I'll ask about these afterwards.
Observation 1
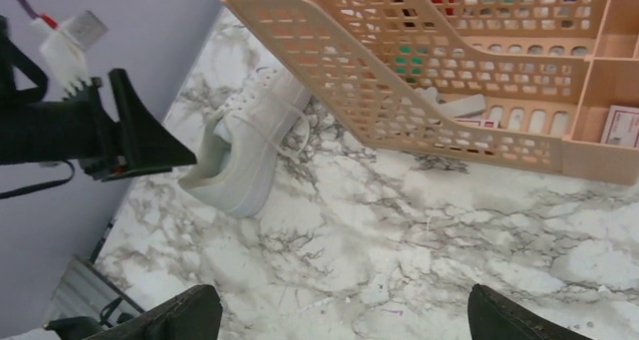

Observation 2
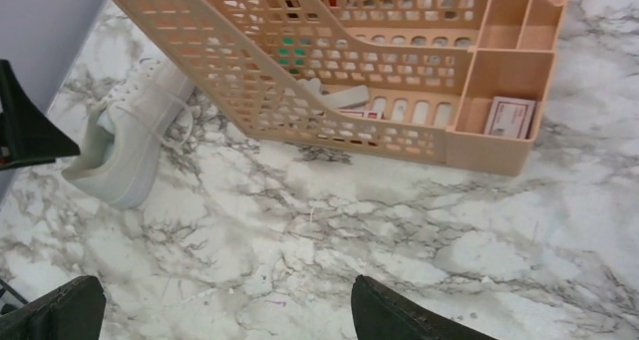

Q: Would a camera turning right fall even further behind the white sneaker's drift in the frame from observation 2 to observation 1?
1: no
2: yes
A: 1
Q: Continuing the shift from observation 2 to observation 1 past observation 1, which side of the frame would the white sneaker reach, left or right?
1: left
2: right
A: 2
